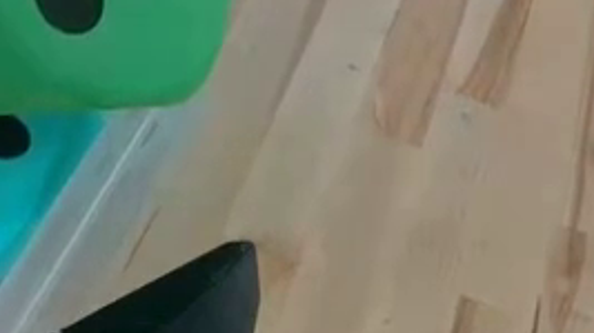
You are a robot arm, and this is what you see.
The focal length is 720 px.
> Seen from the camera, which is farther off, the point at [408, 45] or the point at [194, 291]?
The point at [408, 45]
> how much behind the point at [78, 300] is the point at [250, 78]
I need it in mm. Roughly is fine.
69 mm
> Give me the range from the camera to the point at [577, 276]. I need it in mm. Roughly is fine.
399 mm
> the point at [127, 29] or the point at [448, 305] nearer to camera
The point at [127, 29]
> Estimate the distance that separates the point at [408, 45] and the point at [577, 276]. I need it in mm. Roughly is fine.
179 mm
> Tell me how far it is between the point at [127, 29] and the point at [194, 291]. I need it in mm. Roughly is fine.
104 mm
